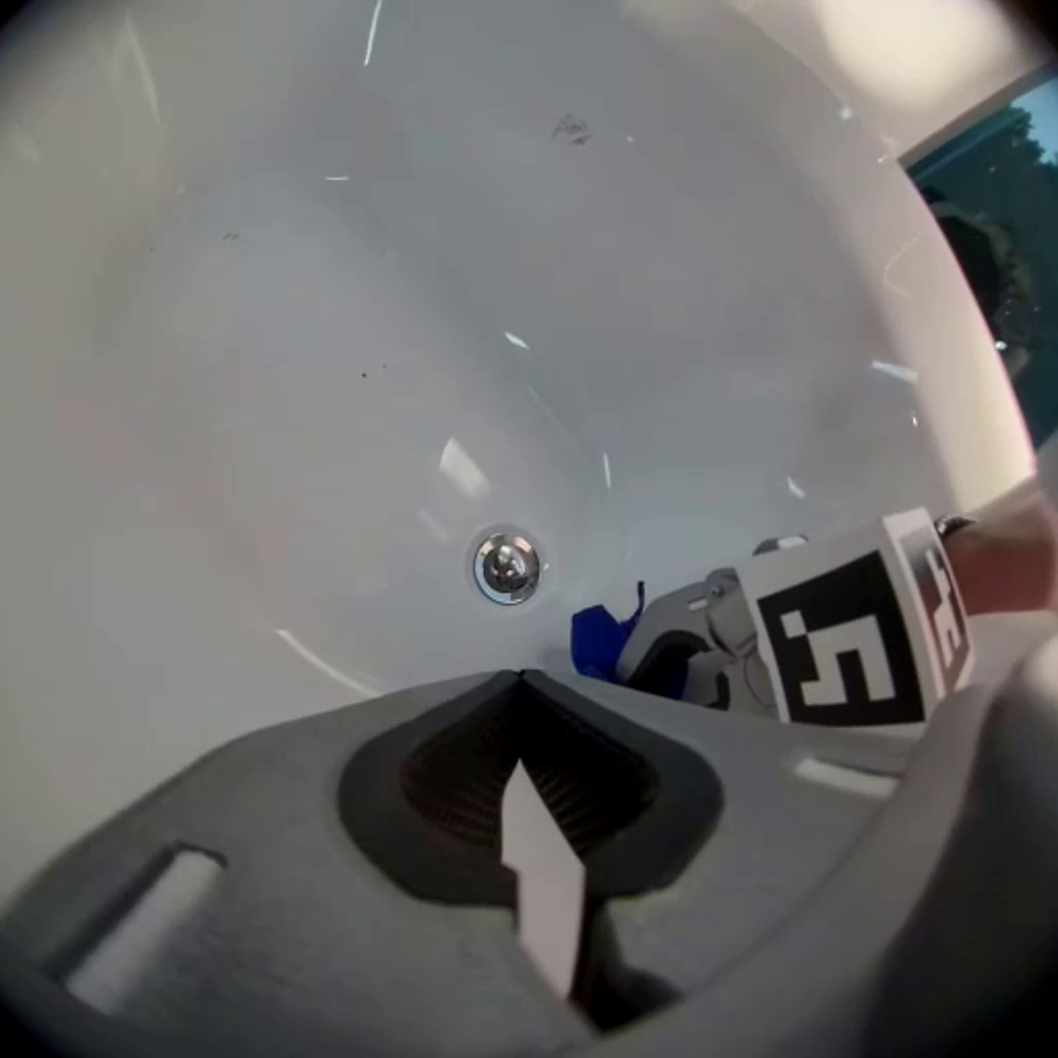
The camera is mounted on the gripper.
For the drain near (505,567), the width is 0.076 m.
